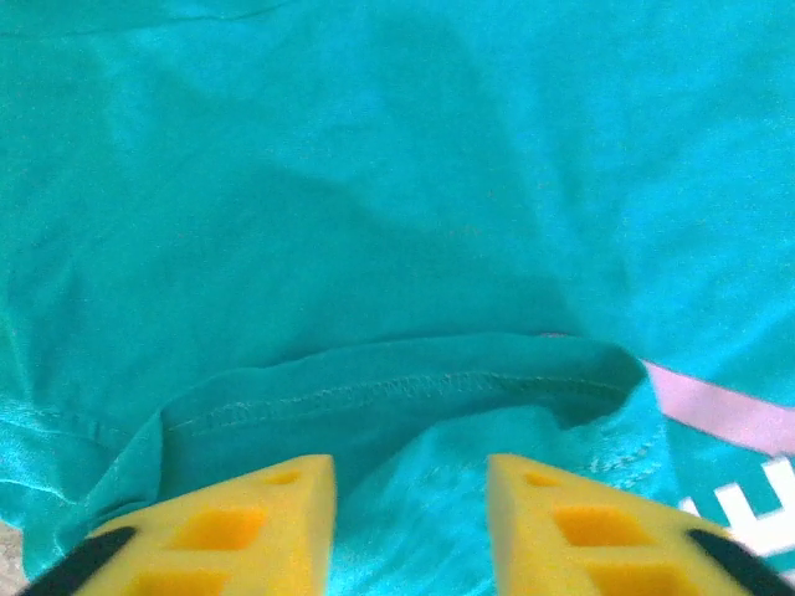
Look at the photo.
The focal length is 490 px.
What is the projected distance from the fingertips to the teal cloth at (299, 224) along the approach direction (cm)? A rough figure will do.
6
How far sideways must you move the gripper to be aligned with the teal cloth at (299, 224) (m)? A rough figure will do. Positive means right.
-0.03
